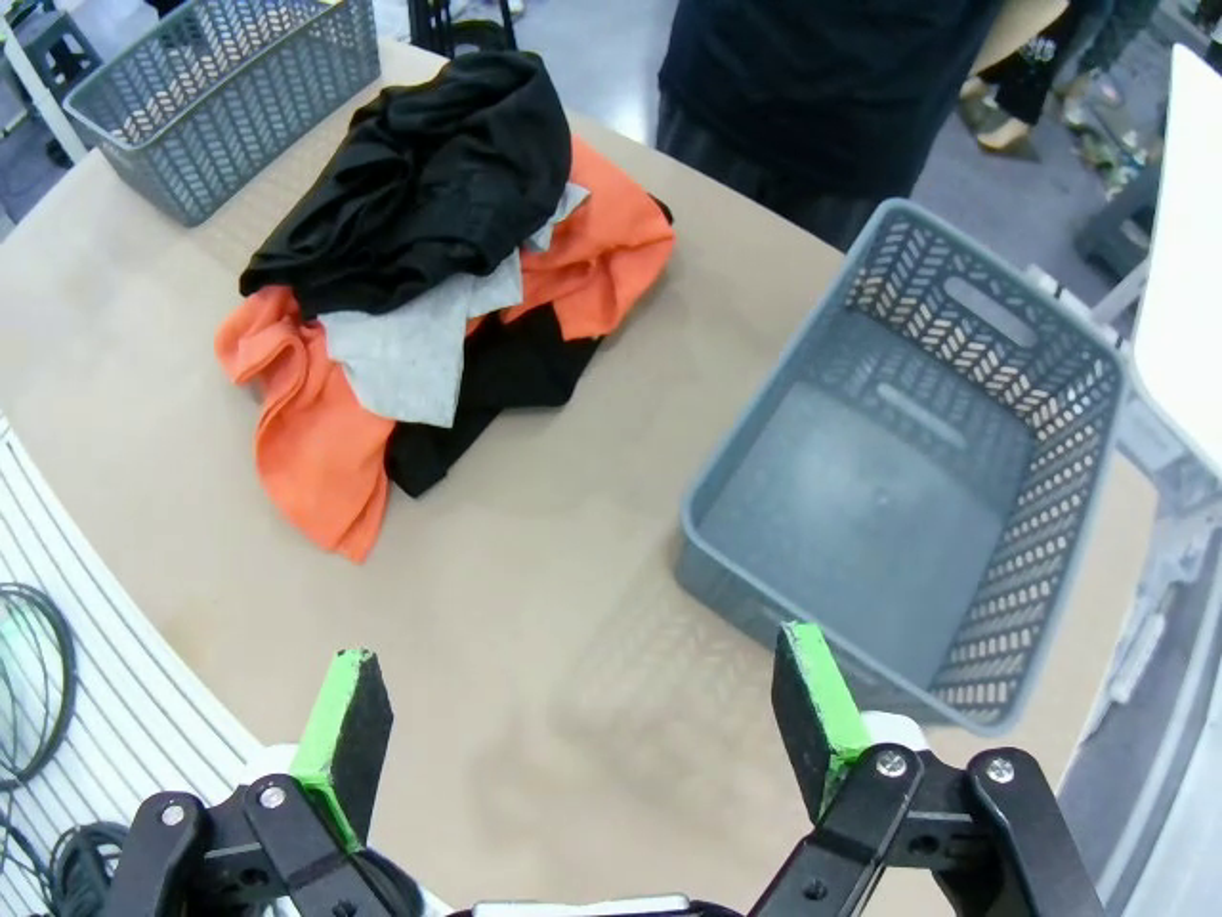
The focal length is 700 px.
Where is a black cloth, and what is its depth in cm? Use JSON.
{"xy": [524, 363], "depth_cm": 48.5}
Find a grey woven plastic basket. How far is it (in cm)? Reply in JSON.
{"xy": [214, 94], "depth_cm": 48.1}
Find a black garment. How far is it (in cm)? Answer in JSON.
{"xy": [447, 170], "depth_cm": 40.6}
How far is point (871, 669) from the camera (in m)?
0.34
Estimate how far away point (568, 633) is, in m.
0.45
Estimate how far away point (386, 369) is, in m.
0.41
